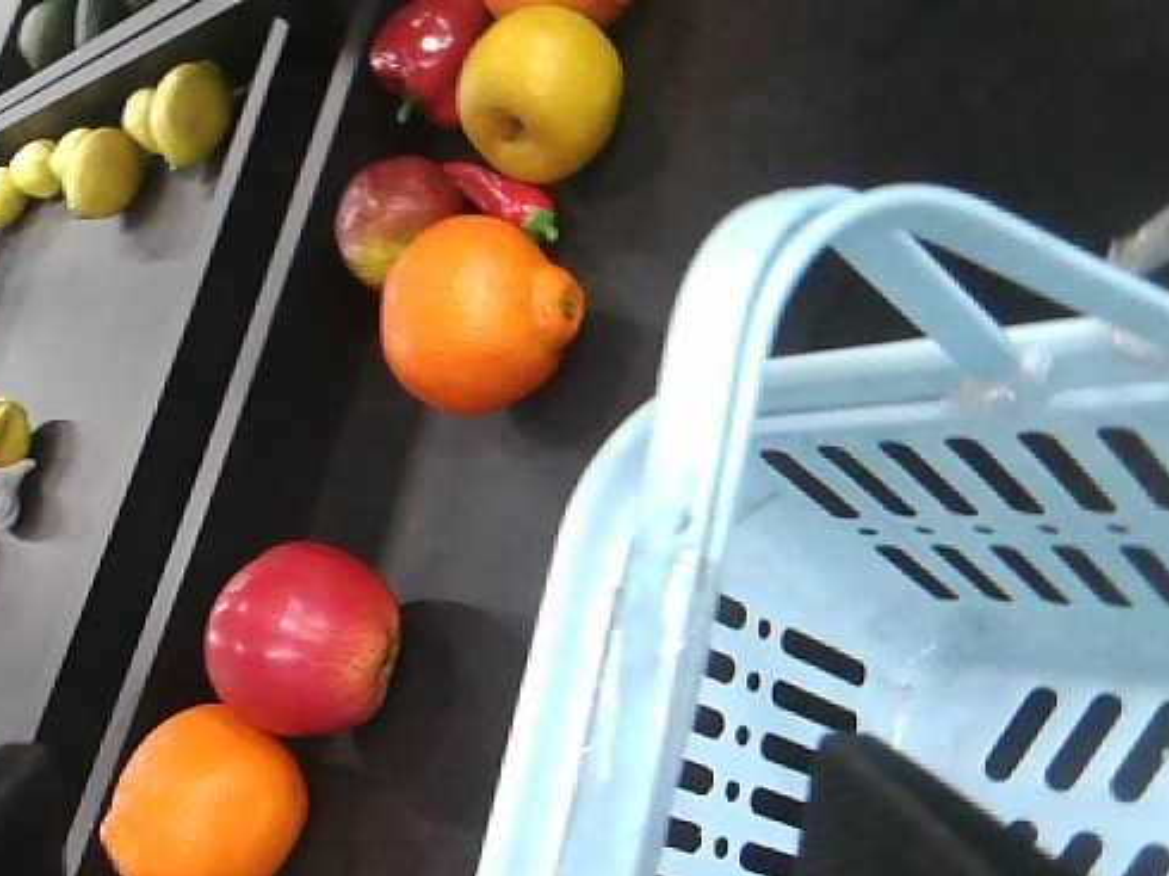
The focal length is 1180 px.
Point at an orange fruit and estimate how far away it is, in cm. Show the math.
Pixel: (480, 311)
Edges: (401, 252), (545, 381)
Apparent size = √((545 - 401)² + (381 - 252)²) = 193 px
Real size ≈ 9.1 cm
Depth = focal length × real size / apparent size = 1180 × 9.1 / 193 = 55.6 cm
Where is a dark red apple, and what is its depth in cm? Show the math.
Pixel: (301, 643)
Edges: (206, 637), (399, 637)
Apparent size = 399 - 206 = 193 px
Real size ≈ 9.1 cm
Depth = focal length × real size / apparent size = 1180 × 9.1 / 193 = 55.6 cm
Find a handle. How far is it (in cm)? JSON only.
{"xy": [752, 261], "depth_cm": 17.6}
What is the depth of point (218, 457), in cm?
66.2
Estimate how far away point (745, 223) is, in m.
0.18
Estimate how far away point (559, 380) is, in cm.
57.8
